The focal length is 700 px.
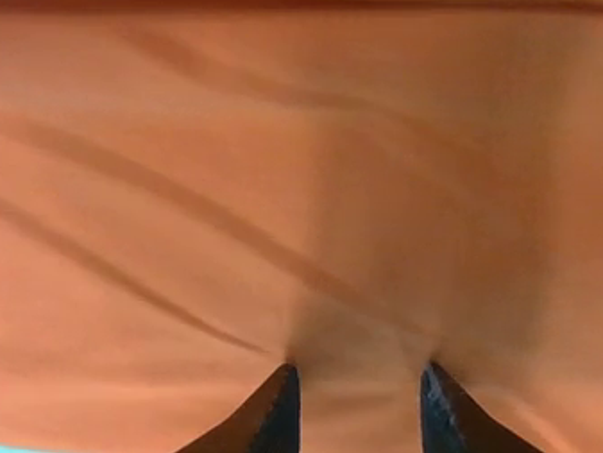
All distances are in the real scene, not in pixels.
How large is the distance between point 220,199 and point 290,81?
2.8 cm

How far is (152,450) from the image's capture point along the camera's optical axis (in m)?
0.179

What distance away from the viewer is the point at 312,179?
0.130m

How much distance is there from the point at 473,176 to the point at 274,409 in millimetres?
54

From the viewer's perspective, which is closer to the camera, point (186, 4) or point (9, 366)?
point (186, 4)

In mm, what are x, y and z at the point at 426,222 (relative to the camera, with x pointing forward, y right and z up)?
(130, 24, 1)

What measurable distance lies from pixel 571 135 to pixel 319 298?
0.193ft

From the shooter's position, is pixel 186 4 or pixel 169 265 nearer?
pixel 186 4

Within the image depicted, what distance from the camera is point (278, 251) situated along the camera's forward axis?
0.458 feet

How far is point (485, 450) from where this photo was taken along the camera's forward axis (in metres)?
0.094

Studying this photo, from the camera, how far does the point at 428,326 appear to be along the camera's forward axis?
142mm

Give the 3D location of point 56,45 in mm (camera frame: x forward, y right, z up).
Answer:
(126, -42, 31)

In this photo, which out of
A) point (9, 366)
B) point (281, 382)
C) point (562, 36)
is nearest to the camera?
point (562, 36)

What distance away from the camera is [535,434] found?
0.492ft

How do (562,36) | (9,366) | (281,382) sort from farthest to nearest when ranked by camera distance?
1. (9,366)
2. (281,382)
3. (562,36)

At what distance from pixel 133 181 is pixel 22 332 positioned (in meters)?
0.051

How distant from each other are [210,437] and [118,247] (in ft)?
0.185

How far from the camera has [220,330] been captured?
0.154m

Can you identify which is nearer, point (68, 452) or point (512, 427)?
point (512, 427)

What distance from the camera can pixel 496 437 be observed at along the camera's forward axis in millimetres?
99

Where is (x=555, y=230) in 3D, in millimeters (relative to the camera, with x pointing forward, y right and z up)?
(126, 47, -1)

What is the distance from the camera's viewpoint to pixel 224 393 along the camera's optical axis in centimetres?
16.3

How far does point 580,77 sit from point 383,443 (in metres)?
0.095
